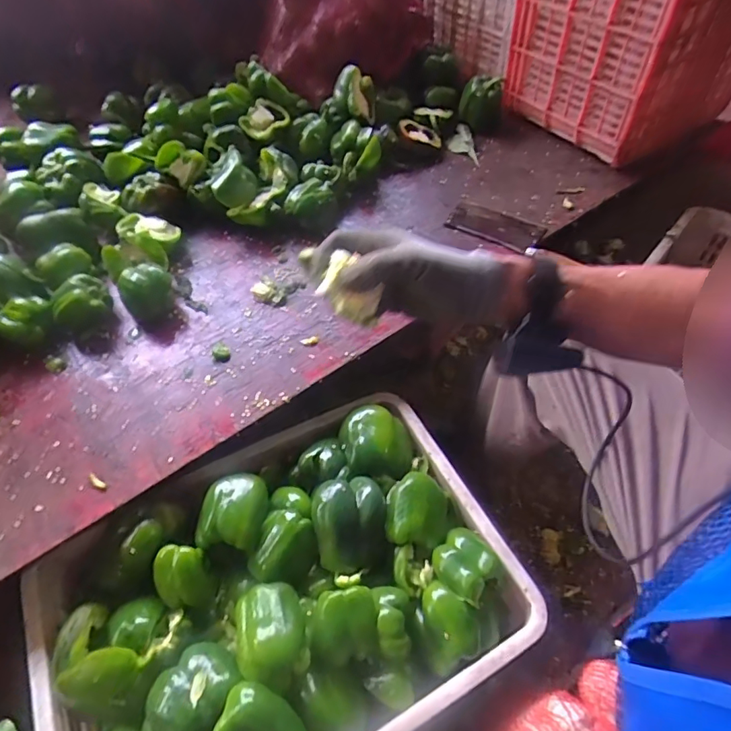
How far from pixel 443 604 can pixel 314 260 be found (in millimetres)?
398

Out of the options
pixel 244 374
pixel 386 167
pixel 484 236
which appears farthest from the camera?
pixel 386 167

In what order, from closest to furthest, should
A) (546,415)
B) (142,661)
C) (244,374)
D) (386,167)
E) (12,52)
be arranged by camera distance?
(142,661)
(546,415)
(244,374)
(386,167)
(12,52)

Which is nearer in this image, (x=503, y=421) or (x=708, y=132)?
(x=503, y=421)

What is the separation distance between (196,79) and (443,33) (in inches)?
22.08

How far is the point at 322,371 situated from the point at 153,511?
26.8 centimetres

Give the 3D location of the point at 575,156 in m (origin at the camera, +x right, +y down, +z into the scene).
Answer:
(0.398, -0.395, 0.954)

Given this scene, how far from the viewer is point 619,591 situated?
849mm

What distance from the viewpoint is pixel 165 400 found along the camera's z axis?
666 mm

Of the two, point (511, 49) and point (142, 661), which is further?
point (511, 49)

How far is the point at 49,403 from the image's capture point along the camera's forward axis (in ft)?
2.18

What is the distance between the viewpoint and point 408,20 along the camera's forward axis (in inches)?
39.93

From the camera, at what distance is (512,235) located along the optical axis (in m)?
0.83

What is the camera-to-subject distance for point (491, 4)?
1.02 m

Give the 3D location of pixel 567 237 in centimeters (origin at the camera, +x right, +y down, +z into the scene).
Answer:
(50.6, -32.0, 126.7)

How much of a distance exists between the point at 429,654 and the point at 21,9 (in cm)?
136.0

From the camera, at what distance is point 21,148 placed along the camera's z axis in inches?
36.94

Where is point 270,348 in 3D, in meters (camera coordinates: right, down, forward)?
(-0.134, -0.024, 0.715)

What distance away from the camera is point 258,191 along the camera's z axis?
86.1 cm

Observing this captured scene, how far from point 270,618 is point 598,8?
109.9 centimetres

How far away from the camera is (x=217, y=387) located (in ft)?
2.21

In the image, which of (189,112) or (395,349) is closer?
(189,112)

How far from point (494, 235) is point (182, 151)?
1.770 ft
